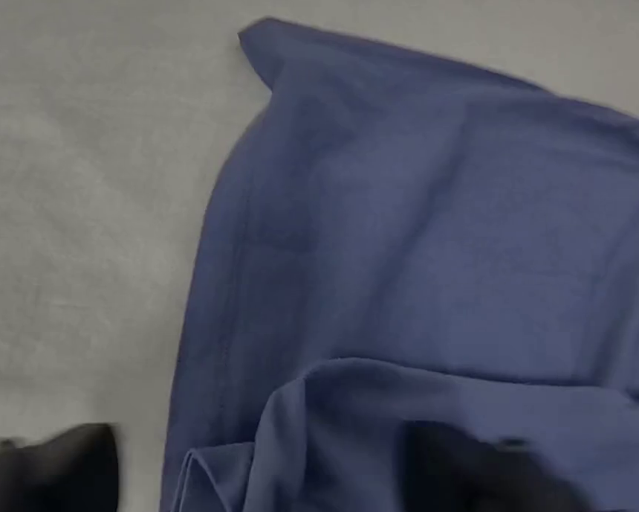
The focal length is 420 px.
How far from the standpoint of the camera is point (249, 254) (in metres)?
0.179

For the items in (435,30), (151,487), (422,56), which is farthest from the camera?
(435,30)

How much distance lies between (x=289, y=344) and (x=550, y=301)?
13.2 cm

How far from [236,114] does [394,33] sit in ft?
0.513

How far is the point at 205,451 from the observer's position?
0.131 meters

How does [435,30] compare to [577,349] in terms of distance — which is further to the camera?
[435,30]

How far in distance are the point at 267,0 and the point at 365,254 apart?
239mm

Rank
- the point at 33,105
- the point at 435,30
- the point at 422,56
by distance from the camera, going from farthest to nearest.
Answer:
the point at 435,30 → the point at 422,56 → the point at 33,105

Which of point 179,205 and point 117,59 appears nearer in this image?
point 179,205

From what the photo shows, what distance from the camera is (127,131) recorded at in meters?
0.206

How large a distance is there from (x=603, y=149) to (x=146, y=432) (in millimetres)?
339

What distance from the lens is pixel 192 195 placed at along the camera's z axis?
0.628 ft

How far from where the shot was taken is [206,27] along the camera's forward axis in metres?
0.265

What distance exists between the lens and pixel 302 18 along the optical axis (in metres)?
0.286

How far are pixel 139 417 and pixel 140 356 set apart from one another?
25 mm

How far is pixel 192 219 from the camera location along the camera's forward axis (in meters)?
0.185

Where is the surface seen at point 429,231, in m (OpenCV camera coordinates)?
(0.054, -0.012, 0.201)

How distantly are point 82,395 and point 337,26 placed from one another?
0.289 metres

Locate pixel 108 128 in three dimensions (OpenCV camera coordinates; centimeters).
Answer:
(-11.5, -7.1, 20.5)

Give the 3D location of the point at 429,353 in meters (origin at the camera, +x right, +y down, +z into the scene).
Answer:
(0.046, 0.040, 0.170)

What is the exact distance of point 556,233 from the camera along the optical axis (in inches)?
8.48

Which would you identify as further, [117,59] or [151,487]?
[117,59]

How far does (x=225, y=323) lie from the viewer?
162 mm
